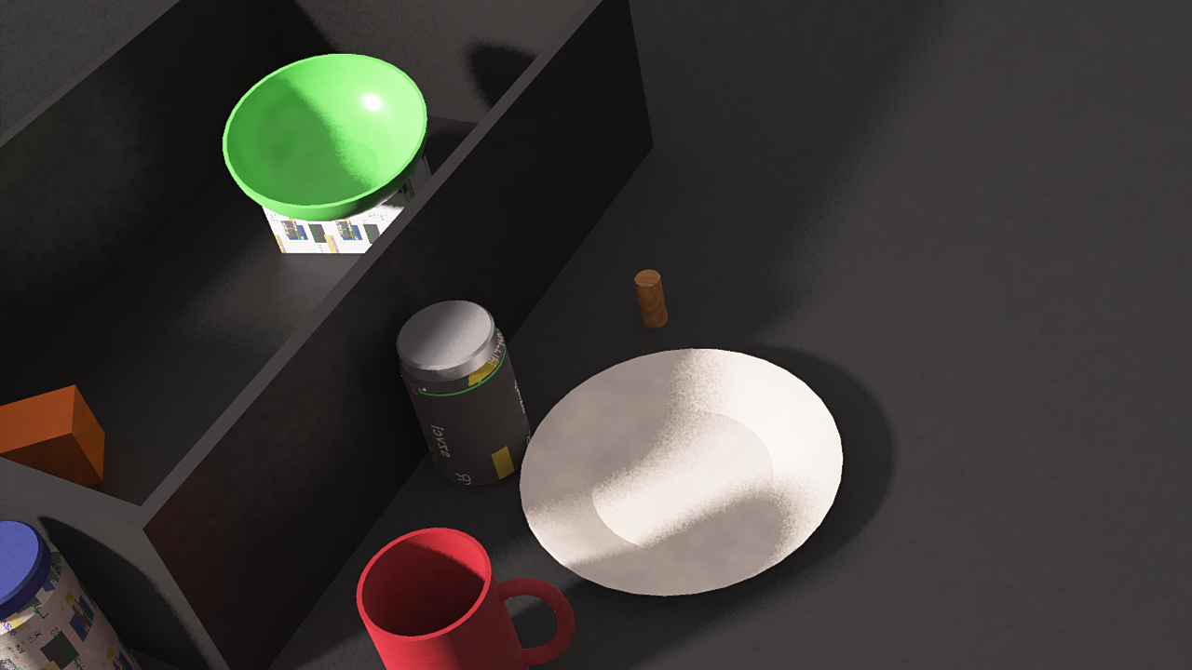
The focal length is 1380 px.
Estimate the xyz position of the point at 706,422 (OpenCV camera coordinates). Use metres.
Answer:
(0.078, 0.062, 0.970)

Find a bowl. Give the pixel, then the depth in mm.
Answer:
[327, 137], 1145 mm

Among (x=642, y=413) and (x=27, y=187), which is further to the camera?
(x=27, y=187)

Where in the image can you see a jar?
(464,392)

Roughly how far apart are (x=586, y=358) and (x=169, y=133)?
0.468 meters

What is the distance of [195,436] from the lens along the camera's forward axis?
1.051 meters

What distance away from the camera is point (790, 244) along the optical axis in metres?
1.100

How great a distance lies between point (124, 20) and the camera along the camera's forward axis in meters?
1.584

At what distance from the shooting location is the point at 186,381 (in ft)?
3.605

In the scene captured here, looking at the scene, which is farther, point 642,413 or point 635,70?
point 635,70

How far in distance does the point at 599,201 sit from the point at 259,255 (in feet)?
0.997

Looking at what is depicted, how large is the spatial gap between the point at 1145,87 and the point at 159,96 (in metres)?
0.854

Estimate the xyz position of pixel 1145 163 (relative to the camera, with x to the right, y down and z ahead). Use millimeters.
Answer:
(438, -137, 1098)

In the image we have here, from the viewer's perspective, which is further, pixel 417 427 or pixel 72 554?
pixel 417 427

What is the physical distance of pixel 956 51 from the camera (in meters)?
1.255

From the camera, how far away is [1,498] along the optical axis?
2.729 ft

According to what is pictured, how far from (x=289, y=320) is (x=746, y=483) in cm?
42.5

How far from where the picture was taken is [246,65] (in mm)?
1308

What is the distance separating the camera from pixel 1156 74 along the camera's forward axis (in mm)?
1179
